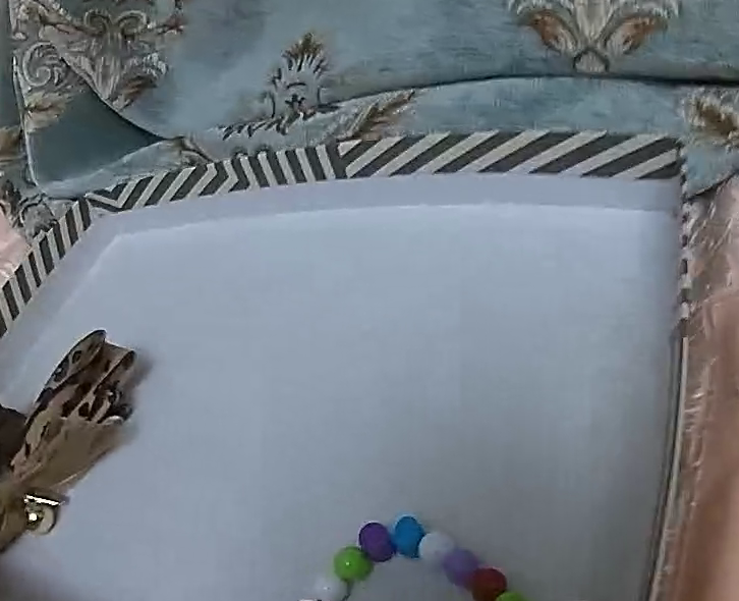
Input: Please tell me the depth of the spot at pixel (435, 412) as seen from the camera. No need to be exact. Spell it out.
Output: One hundred ninety-six millimetres.
Input: how far the spot at pixel (423, 577) from the spot at pixel (151, 455)
No need to be exact. Spell it out.
Output: One hundred twenty-two millimetres.
Input: distance camera the spot at pixel (716, 332)
No need to be exact. Spell it out.
Output: One hundred sixty-six millimetres.
Input: From where this photo was taken, how far away is the spot at pixel (423, 577)? No need to be exact. Spell it out.
Output: One hundred fifty-four millimetres.
Input: Of the two, the spot at pixel (402, 43) and the spot at pixel (80, 548), which is closest to the camera?
Output: The spot at pixel (80, 548).
Input: the spot at pixel (151, 455) or the spot at pixel (229, 75) nearer to camera
Output: The spot at pixel (151, 455).
Input: how far is it the spot at pixel (435, 412) to the spot at pixel (80, 548)
No need to be exact. Spell it out.
Output: One hundred forty millimetres.
